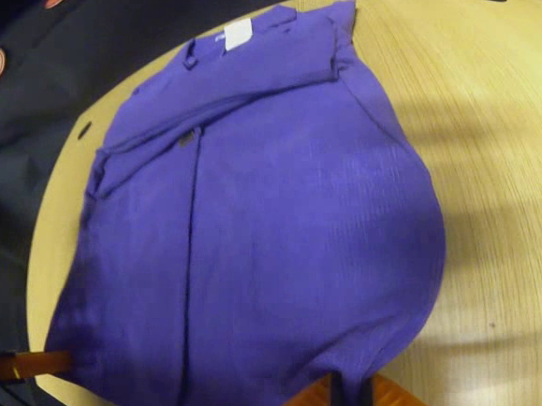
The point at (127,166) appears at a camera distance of 12 inches.
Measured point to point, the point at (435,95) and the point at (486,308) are 7 inches apart.
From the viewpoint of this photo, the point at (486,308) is 5 inches away.
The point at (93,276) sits 11 inches from the camera.
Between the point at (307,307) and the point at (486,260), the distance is 4 inches.
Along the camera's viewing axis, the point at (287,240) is 7 inches out.
